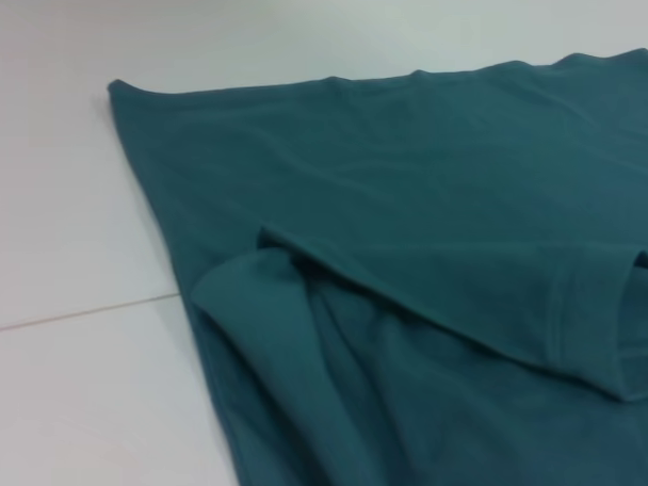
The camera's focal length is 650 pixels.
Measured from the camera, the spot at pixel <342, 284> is 32.7 centimeters away.
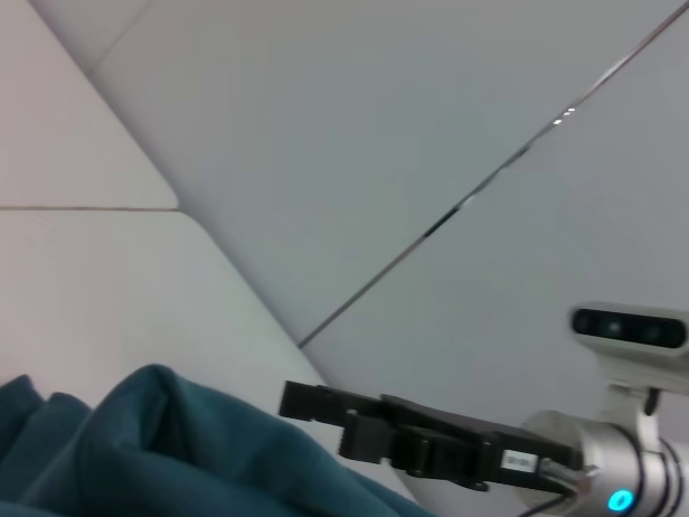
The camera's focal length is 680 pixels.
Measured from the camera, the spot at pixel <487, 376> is 65.2 centimeters away.
